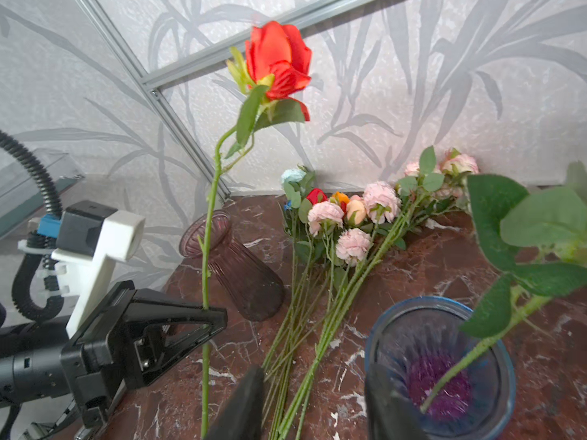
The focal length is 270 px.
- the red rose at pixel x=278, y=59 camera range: 23.1 centimeters
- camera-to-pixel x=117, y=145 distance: 77.6 centimeters
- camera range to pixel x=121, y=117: 77.9 centimeters
